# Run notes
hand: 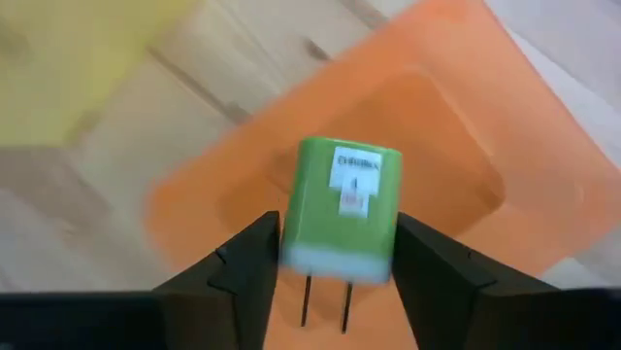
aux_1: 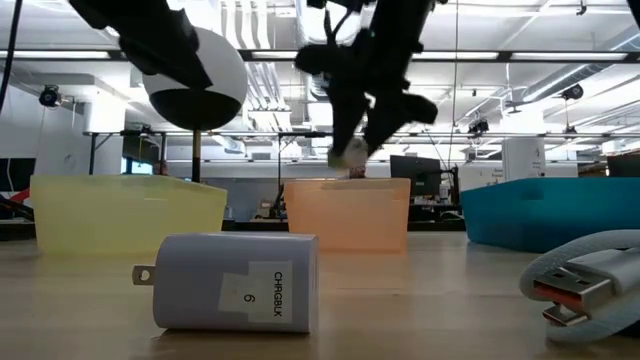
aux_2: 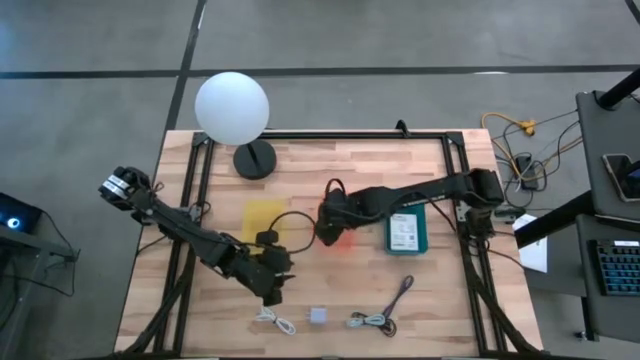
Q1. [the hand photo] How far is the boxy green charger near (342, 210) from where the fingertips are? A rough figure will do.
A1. 19 millimetres

